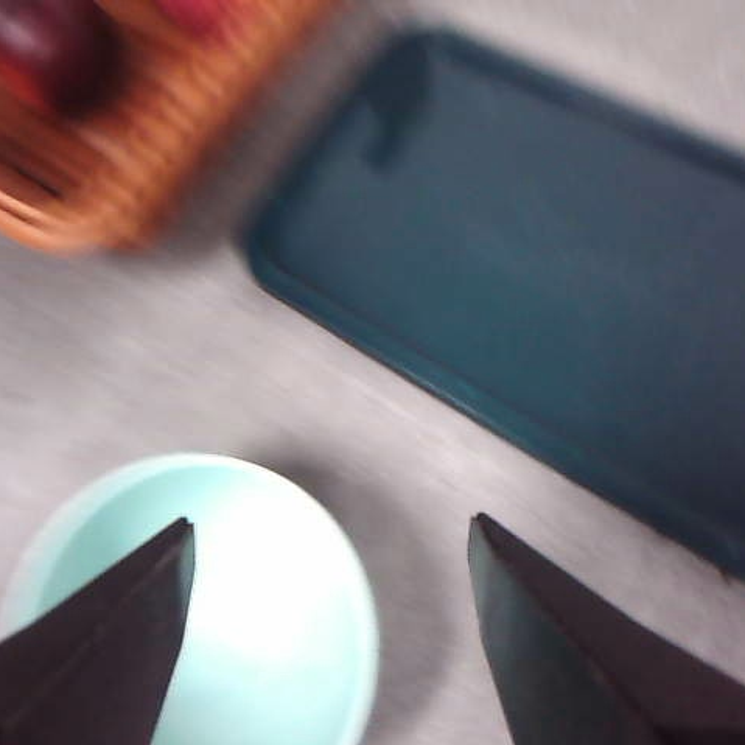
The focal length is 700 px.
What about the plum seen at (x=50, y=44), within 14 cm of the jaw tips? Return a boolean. False
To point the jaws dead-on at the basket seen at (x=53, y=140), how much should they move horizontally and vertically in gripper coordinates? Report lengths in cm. Shift 14.2 cm left and 5.2 cm up.
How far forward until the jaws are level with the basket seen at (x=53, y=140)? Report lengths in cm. Still 27.7 cm.
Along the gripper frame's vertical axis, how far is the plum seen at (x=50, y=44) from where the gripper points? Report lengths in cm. It's 9.5 cm up.
